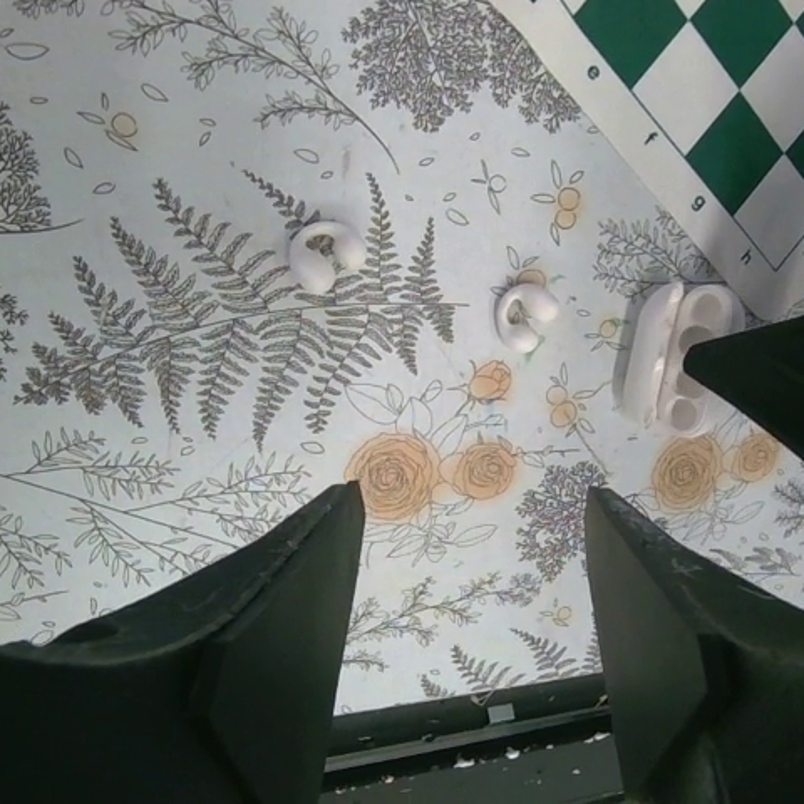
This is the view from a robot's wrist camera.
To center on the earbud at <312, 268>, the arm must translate left.
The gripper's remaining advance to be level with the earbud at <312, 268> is 4.7 inches.
